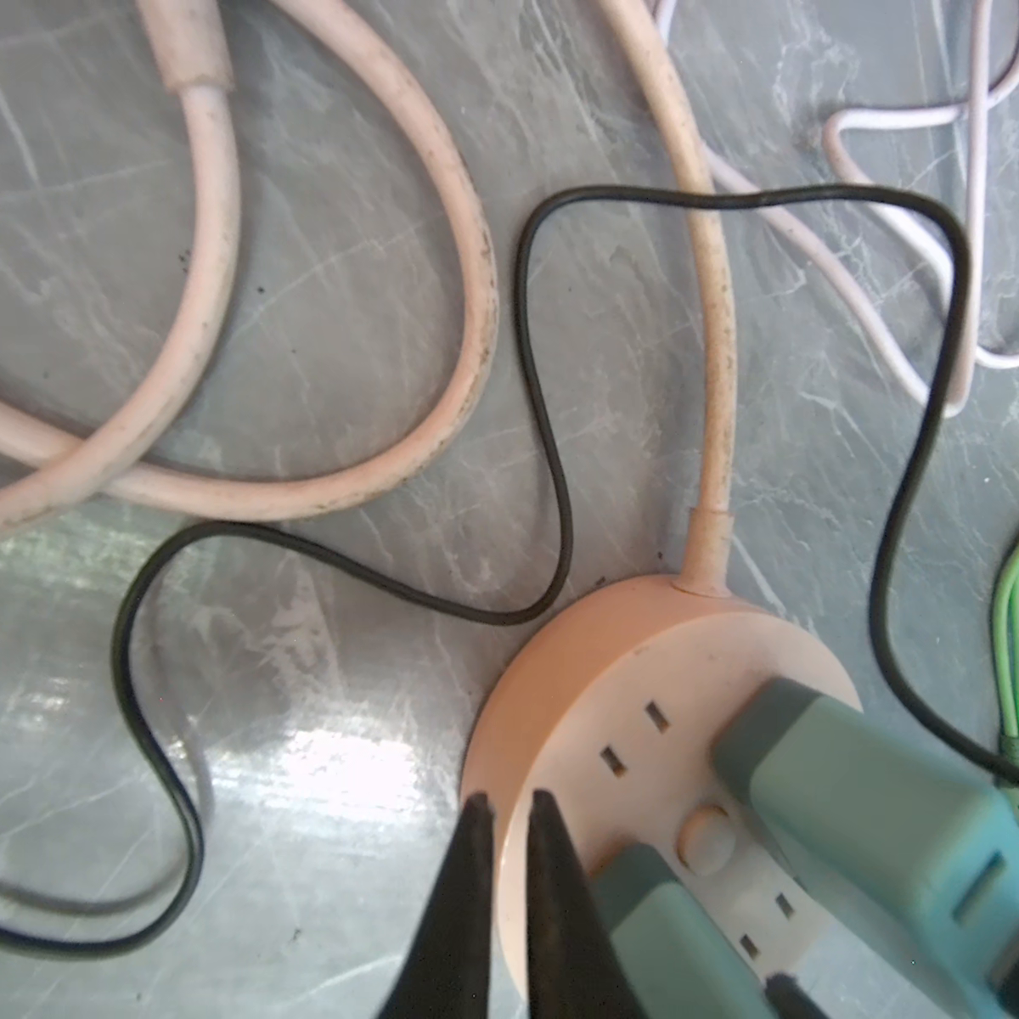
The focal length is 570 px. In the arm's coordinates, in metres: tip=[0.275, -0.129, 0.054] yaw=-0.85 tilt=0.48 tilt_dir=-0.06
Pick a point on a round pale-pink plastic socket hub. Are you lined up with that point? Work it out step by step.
Round pale-pink plastic socket hub: at (554, 706)
Going straight down, the gripper lands at: (441, 704)
Offset right in the image ~ 0.018 m
Offset up in the image ~ 0.008 m
Image right, in the arm's axes = (cos(yaw), sin(yaw)) = (cos(-0.85), sin(-0.85)) = (0.660, -0.751)
Image up, in the arm's axes = (-sin(yaw), cos(yaw)) = (0.751, 0.660)
Move = offset right * image right + offset up * image up = 0.018 * (0.660, -0.751) + 0.008 * (0.751, 0.660) = (0.018, -0.008) m
New position = tip + move = (0.275, -0.129) + (0.018, -0.008) = (0.293, -0.137) m
Distance to move = sqrt(0.018**2 + (-0.008)**2) = 0.01970 m
Lined up (within 0.02 m)? 0.01970 < 0.02, so yes
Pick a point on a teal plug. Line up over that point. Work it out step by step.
Teal plug: at (864, 796)
Going straight down, the gripper lands at: (441, 704)
Offset right in the image ~ 0.056 m
Offset up in the image ~ 0.004 m
Image right, in the arm's axes = (cos(yaw), sin(yaw)) = (cos(-0.85), sin(-0.85)) = (0.660, -0.751)
Image up, in the arm's axes = (-sin(yaw), cos(yaw)) = (0.751, 0.660)
Move = offset right * image right + offset up * image up = 0.056 * (0.660, -0.751) + 0.004 * (0.751, 0.660) = (0.040, -0.039) m
New position = tip + move = (0.275, -0.129) + (0.040, -0.039) = (0.315, -0.168) m
Distance to move = sqrt(0.040**2 + (-0.039)**2) = 0.056 m
Already lined up (within 0.02 m)? 0.056 >= 0.02, so no
